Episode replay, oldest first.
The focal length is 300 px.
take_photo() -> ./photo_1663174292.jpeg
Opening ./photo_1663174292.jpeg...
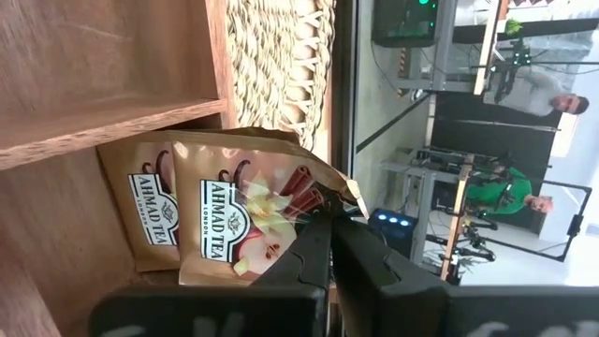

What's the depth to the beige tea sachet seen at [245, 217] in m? 0.11 metres
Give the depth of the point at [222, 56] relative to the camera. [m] 0.10 metres
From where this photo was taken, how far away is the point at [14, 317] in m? 0.07 metres
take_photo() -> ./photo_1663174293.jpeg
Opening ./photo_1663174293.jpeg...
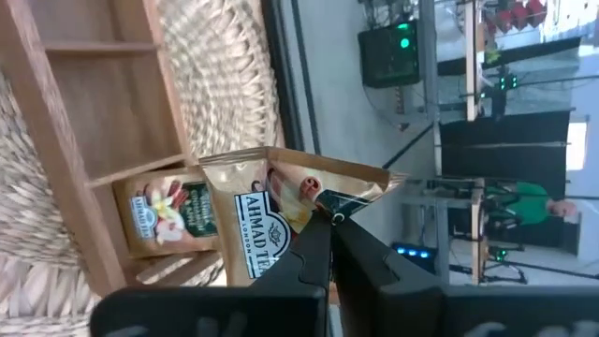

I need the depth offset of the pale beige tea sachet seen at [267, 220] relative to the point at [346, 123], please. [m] -2.23 metres
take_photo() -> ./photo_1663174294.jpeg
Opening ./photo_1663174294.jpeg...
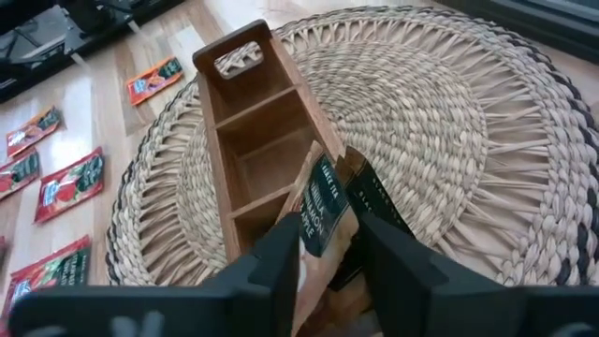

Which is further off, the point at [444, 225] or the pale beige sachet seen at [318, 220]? the point at [444, 225]
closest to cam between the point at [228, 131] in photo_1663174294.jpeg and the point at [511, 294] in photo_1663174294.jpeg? the point at [511, 294] in photo_1663174294.jpeg
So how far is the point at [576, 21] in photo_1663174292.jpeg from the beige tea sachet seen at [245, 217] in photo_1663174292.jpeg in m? 3.42 metres
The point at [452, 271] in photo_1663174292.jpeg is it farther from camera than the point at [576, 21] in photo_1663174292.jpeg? yes
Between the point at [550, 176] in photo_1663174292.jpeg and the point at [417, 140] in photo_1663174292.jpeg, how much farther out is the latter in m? 0.82 metres
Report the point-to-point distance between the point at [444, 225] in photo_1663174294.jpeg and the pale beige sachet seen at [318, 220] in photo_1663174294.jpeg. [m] 0.11 metres
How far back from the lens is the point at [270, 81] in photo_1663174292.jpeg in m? 0.21 metres
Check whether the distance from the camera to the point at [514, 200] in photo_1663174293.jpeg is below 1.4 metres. no
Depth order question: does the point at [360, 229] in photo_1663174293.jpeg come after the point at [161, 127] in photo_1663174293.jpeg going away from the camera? no
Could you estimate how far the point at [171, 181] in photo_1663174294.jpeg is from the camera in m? 0.27 metres
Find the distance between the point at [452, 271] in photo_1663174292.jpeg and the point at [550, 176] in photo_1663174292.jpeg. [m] 1.48 metres
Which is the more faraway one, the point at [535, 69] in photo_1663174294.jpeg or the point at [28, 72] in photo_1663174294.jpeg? the point at [28, 72] in photo_1663174294.jpeg
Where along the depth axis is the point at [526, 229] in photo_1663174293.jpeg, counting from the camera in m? 3.19 metres
